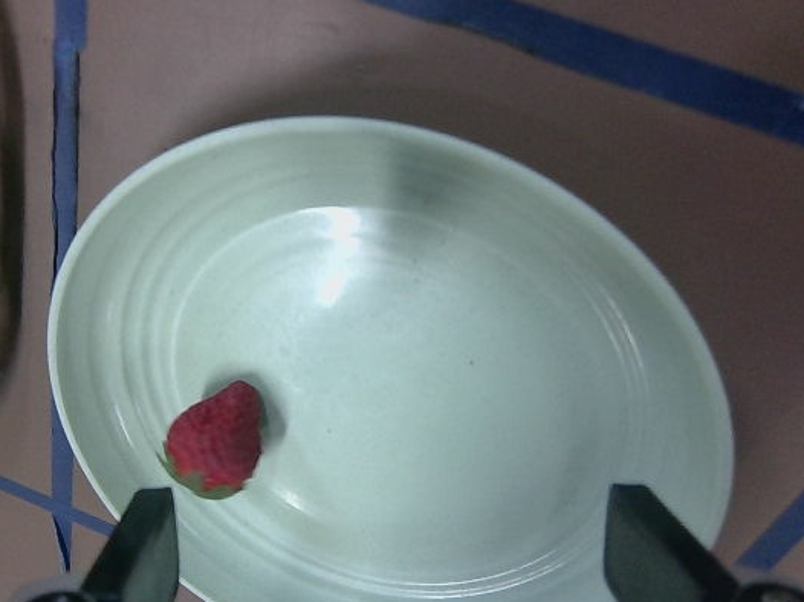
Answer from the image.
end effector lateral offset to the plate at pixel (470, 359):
25mm right
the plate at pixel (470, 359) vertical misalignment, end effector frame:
20mm up
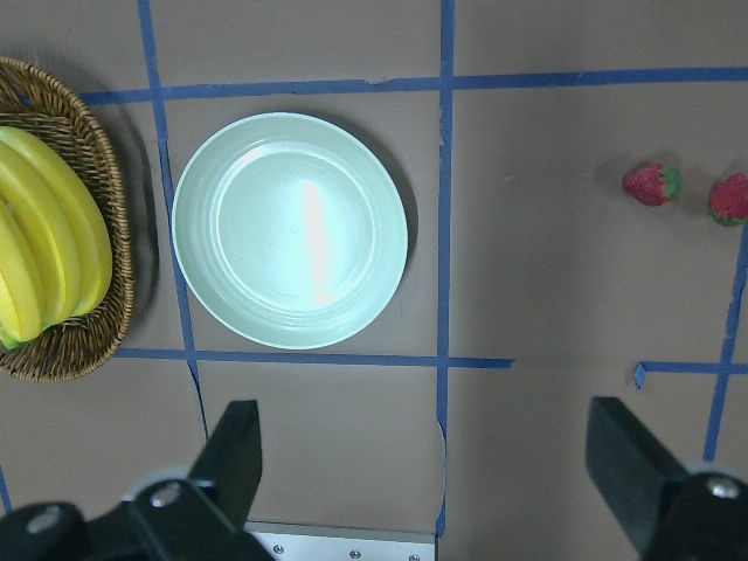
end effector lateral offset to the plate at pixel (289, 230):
99mm left
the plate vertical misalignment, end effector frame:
14mm up
